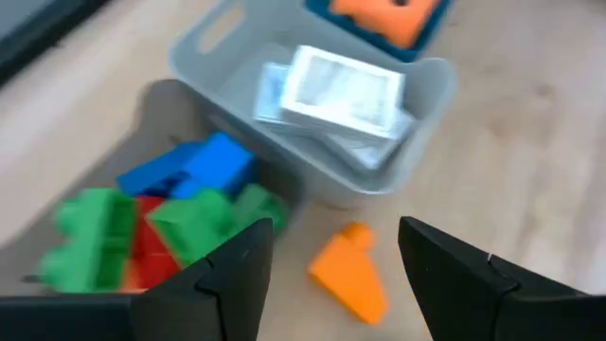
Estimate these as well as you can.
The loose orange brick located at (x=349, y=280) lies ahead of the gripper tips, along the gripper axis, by 9.1 cm.
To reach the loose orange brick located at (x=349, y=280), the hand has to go right.
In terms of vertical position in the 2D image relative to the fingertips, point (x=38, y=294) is further down.
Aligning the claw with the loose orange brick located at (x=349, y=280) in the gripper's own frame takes 2.2 cm to the right and 9.7 cm down.
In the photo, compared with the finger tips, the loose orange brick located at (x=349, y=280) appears lower.
